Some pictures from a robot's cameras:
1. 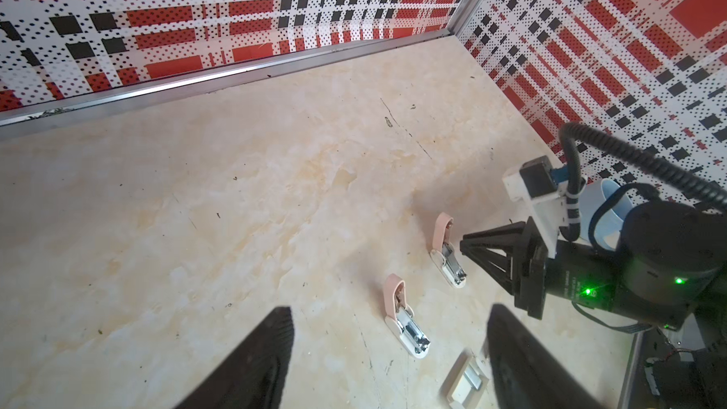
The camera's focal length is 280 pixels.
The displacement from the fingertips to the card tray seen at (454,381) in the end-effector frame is 3.3 in right, 11.7 in down and 5.4 in forward.
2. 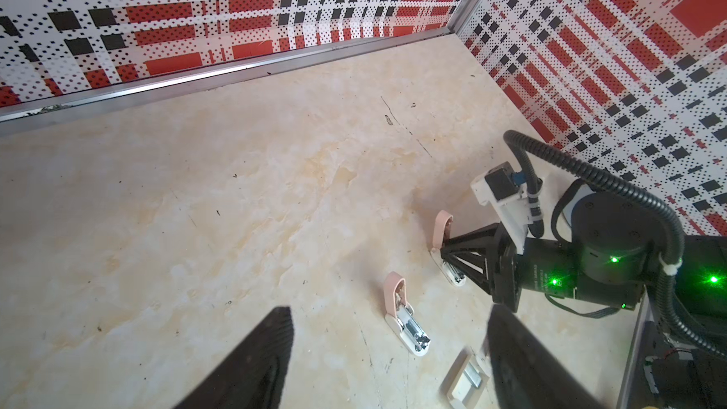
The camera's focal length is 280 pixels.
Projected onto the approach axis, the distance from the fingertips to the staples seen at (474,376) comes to 5.6 in.
